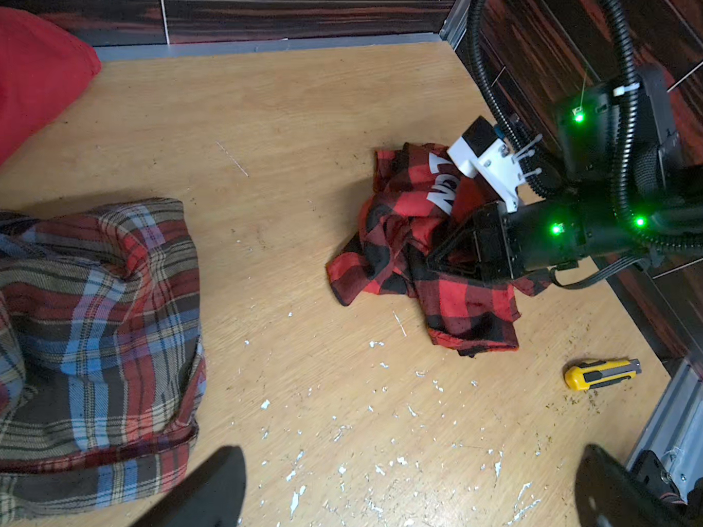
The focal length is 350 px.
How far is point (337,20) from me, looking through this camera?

It's roughly 54.0 centimetres from the lens.

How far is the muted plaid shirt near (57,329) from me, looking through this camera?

It's roughly 23.8 centimetres from the lens.

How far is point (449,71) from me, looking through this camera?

It's roughly 62.1 centimetres from the lens.

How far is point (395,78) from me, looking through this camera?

It's roughly 55.9 centimetres from the lens.

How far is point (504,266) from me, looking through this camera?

It's roughly 27.1 centimetres from the lens.

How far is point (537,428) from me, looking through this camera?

It's roughly 39.3 centimetres from the lens.

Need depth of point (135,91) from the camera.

It's about 41.0 centimetres away.

